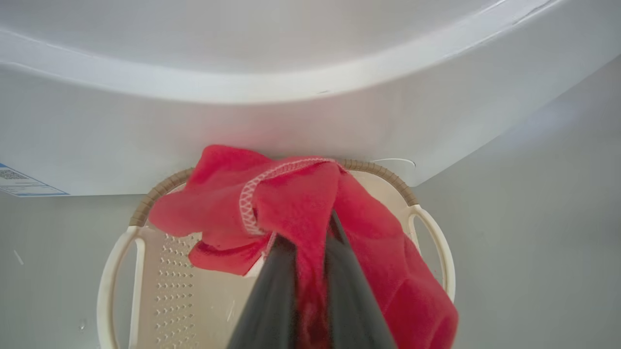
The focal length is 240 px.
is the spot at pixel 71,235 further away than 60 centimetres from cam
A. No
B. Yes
A
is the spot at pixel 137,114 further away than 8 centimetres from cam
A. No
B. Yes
B
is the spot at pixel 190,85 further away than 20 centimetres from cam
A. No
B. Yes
A
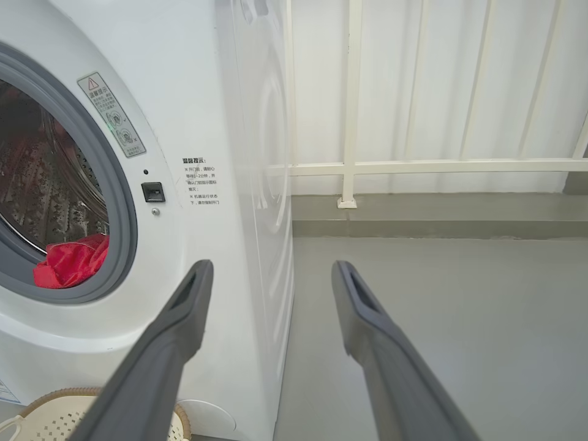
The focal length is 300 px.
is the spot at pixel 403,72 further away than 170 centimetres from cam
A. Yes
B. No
B
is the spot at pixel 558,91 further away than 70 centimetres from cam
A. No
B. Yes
B
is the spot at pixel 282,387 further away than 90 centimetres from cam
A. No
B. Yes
A
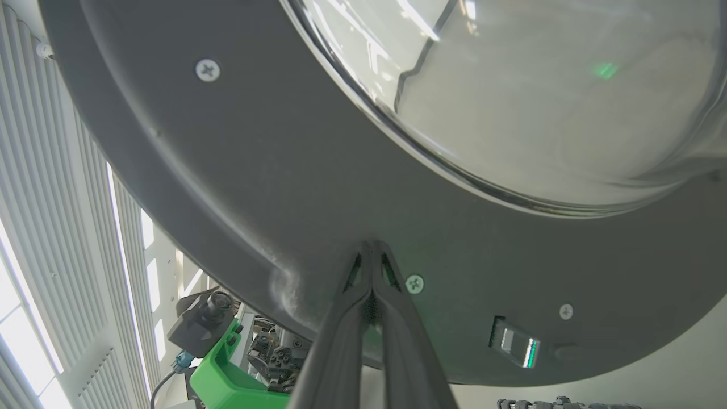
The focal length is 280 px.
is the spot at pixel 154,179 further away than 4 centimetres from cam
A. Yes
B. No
A
